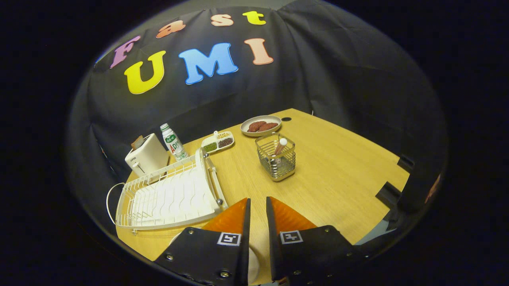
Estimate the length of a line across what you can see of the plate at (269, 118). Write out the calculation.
Real span ≈ 19.1 cm
Opposite edges: (241, 130), (281, 120)
Span in the image = √((281 - 241)² + (130 - 120)²) = 41 px
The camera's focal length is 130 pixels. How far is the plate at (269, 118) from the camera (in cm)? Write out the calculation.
Depth = focal length · real span / span in the image = 130 · 19.1 / 41 = 60.6 cm
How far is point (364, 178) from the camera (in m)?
0.221
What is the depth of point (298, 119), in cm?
60.2
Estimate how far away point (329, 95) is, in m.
0.737
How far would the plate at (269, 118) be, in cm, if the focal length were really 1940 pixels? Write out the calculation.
Depth = focal length · real span / span in the image = 1940 · 19.1 / 41 = 903.8 cm
